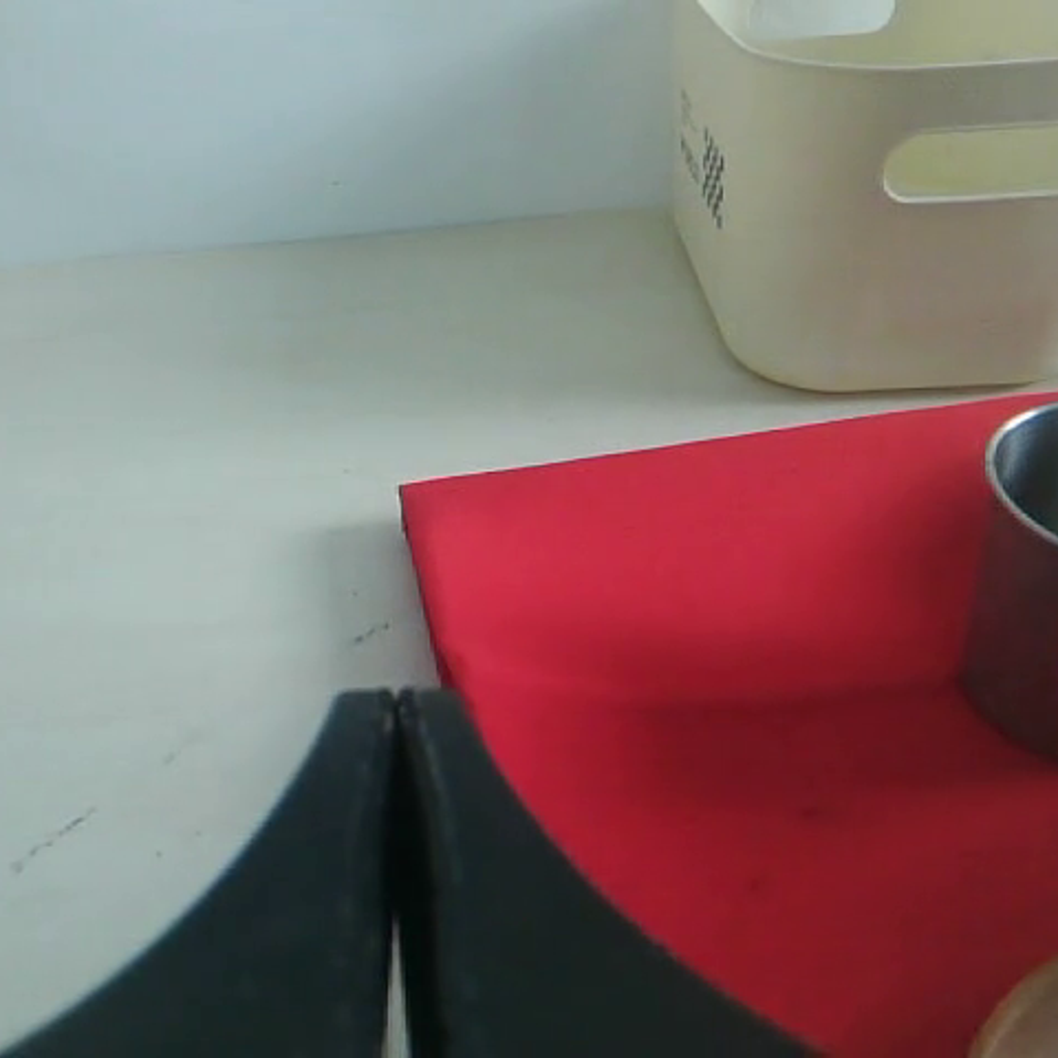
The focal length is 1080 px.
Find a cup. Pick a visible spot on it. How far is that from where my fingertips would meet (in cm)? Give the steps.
Where the fingertips would meet: pixel (405, 769), depth ≈ 12.0 cm
Cup: pixel (1039, 576), depth ≈ 27.5 cm
Ahead = object depth - fingertip depth = 27.5 - 12.0 = 15.5 cm
Right of the fingertips ≈ 16.1 cm
Down from the fingertips ≈ -0.8 cm
Straight-line distance = √(ahead² + right² + down²) = √(15.5² + 16.1² + (-0.8)²) = 22.4 cm
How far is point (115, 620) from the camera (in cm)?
39.6
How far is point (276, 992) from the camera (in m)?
0.064
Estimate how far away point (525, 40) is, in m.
0.605
